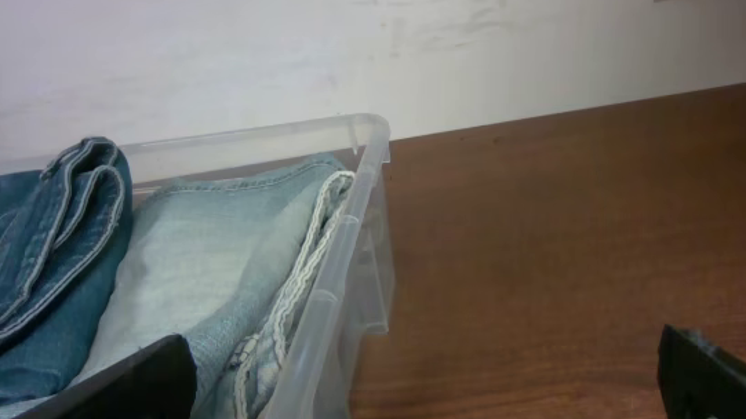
How far are the tips of the gripper jaws from the container at x=232, y=155 (cm)? Answer: About 29.7 cm
